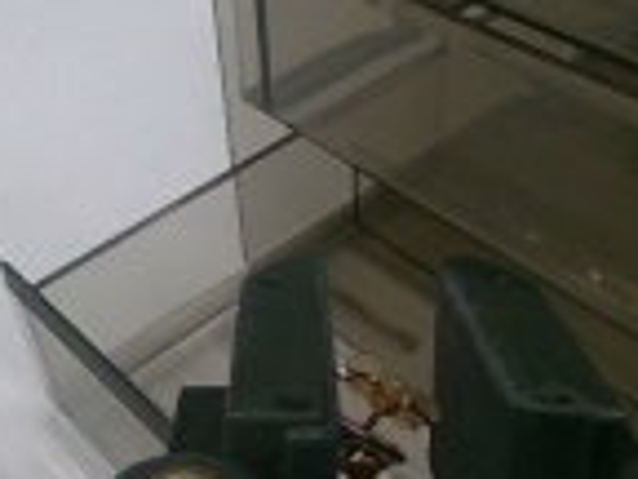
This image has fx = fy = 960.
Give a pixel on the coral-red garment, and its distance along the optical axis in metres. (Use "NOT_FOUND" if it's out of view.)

NOT_FOUND

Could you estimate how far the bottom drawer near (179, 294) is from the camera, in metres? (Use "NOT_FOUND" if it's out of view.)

~0.159 m.

